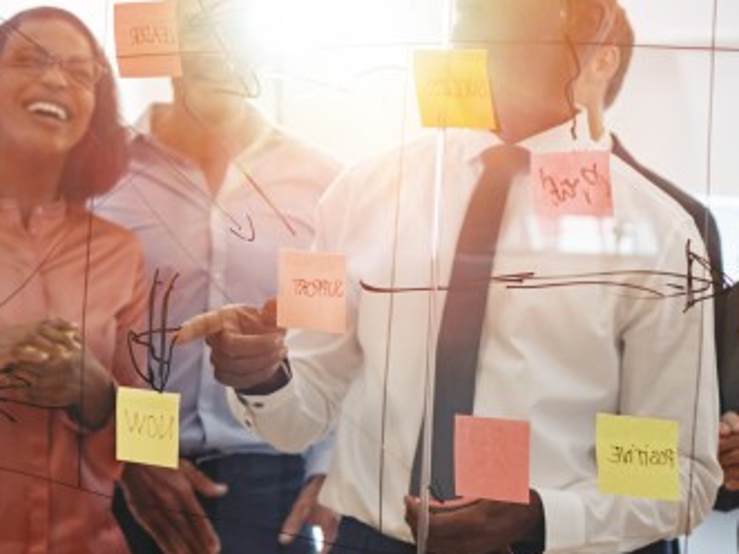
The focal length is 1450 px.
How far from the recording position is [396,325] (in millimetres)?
1612

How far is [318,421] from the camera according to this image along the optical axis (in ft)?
5.45

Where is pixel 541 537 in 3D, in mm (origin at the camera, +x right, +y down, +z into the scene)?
(184, 277, 1541)

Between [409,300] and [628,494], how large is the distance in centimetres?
32

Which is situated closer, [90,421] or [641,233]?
[641,233]

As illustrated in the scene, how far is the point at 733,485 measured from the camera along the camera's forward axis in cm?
144

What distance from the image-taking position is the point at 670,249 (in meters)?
1.47

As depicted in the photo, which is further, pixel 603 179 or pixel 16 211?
pixel 16 211

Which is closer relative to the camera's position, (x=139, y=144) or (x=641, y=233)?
(x=641, y=233)

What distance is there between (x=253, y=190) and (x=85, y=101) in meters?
0.26

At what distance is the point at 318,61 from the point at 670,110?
16.3 inches

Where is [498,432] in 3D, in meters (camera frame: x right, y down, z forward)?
(0.14, 0.17, 1.56)

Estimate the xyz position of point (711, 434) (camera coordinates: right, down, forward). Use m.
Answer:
(0.35, 0.16, 1.45)

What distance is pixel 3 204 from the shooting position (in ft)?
6.06

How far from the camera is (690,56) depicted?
1.43m

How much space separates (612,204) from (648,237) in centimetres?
5

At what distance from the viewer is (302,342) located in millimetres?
1666

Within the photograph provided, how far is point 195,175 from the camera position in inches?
67.7

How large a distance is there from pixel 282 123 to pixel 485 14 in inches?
10.7

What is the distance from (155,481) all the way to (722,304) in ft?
2.41

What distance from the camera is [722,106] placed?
4.67ft
